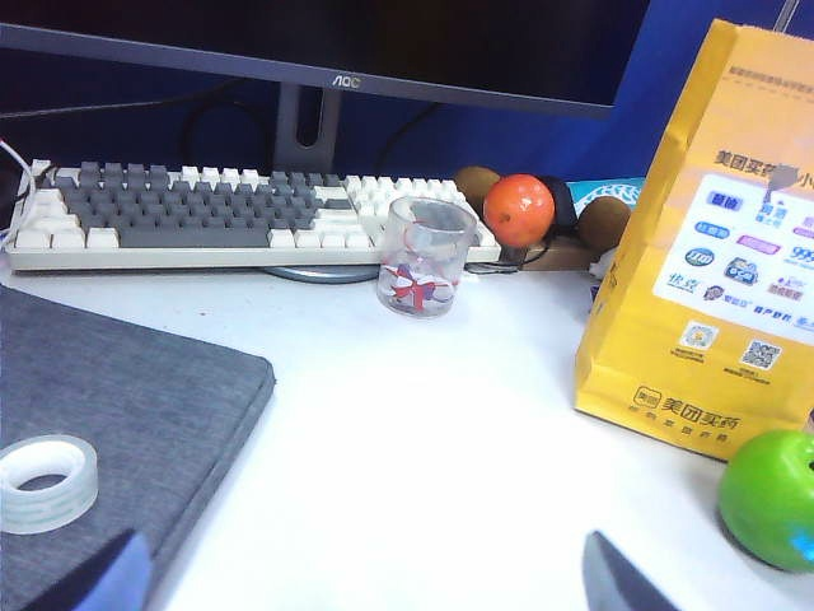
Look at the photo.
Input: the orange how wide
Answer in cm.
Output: 7.3 cm.
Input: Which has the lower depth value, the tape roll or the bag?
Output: The tape roll.
